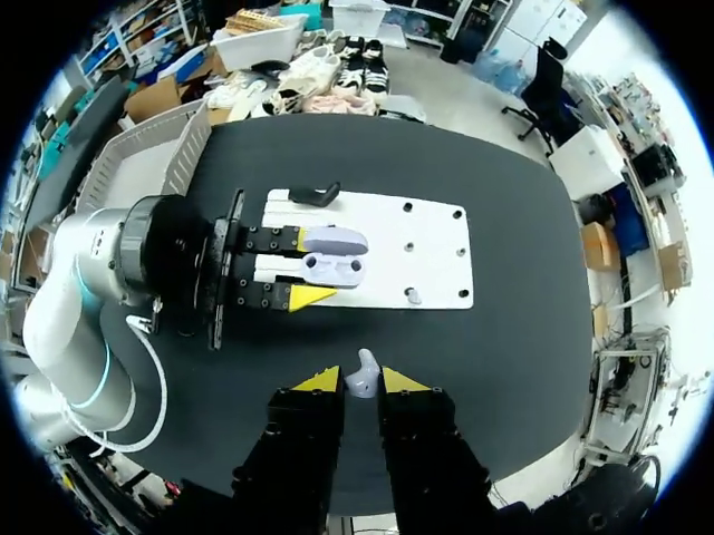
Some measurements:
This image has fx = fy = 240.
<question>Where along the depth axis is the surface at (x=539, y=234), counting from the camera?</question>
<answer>about 36.2 centimeters</answer>
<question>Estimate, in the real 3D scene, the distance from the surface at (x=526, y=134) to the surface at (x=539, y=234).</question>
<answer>about 200.3 centimeters</answer>
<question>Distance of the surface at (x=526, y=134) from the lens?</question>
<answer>about 144.3 centimeters</answer>
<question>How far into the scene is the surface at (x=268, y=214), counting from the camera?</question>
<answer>about 30.0 centimeters</answer>
